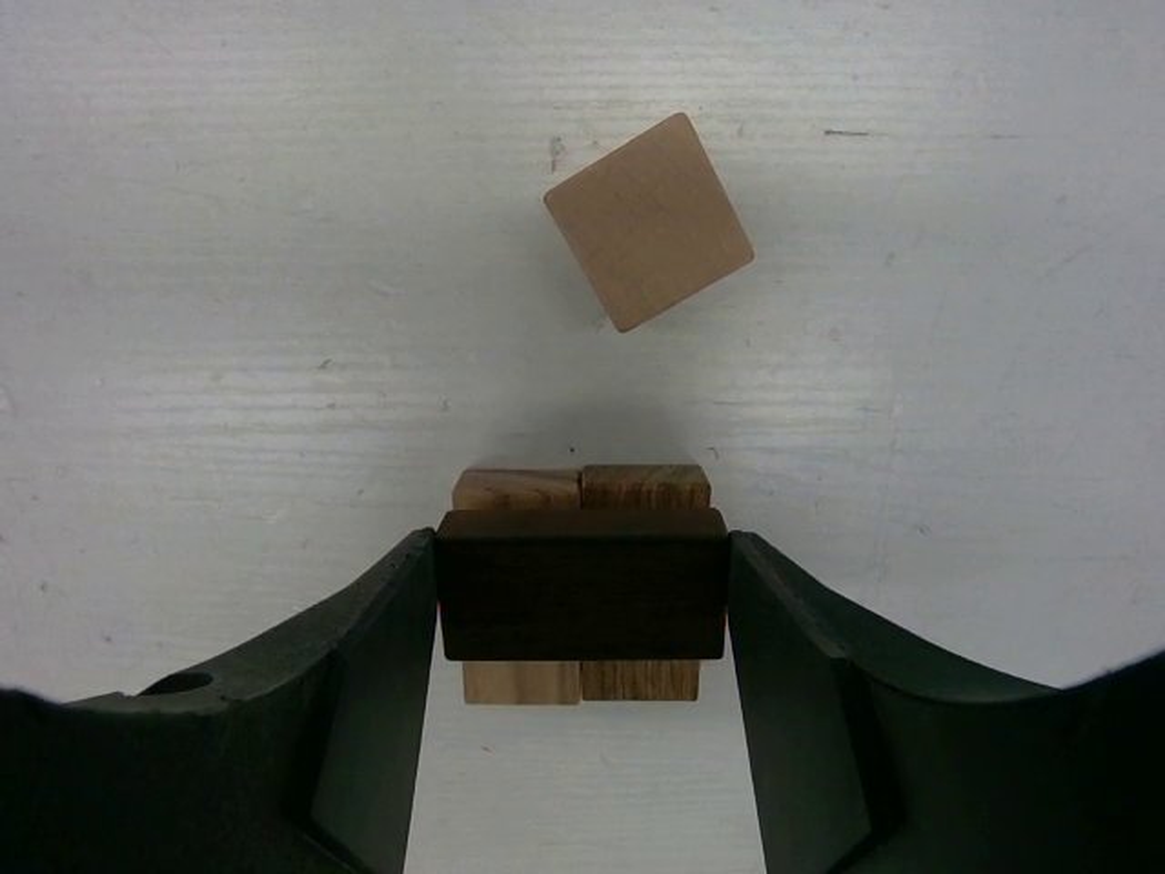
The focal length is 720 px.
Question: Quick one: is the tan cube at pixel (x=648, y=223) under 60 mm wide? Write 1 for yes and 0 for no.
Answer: 1

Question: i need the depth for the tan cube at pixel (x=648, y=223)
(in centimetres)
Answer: Roughly 13.1 cm from the viewpoint.

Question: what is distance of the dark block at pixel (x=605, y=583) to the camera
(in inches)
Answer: 5.7 in from the camera.

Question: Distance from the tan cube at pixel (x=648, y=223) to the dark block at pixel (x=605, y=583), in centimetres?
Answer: My estimate is 7.0 cm.

